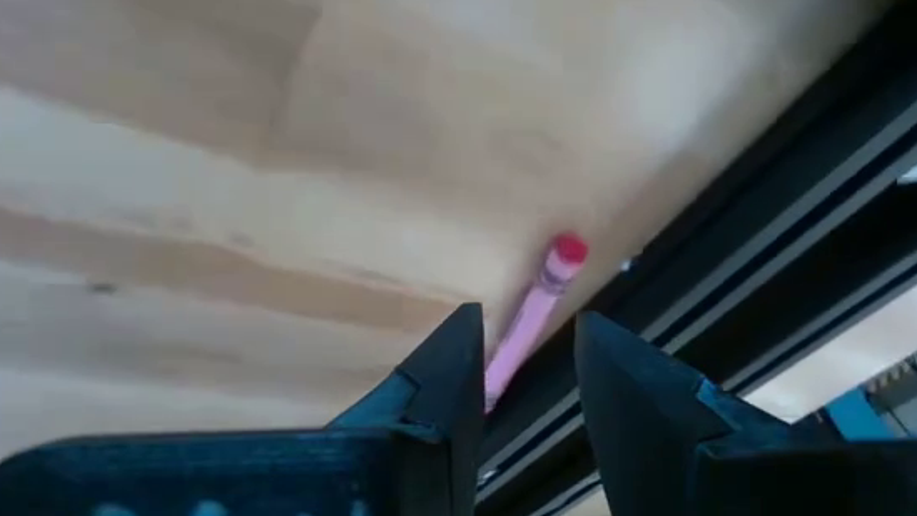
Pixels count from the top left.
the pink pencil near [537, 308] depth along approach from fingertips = 1.6 inches
